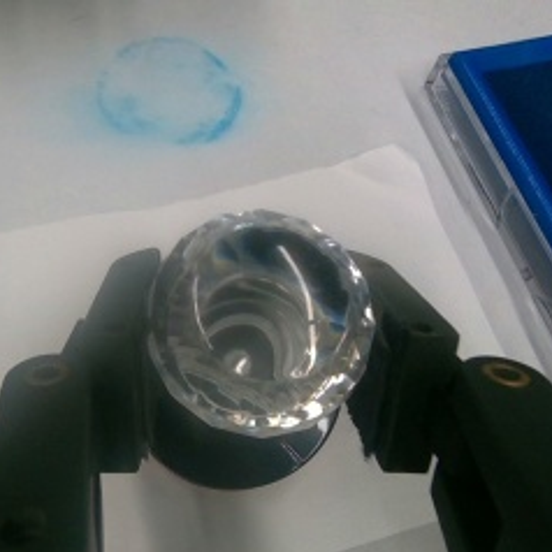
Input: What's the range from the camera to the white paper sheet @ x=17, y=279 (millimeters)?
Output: Close to 143 mm.
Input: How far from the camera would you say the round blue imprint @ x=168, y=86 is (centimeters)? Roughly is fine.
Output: Close to 17 cm.
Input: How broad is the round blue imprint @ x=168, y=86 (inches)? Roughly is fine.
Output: Best guess: 2 in.
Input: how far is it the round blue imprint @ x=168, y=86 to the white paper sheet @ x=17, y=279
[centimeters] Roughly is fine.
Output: Looks like 8 cm.
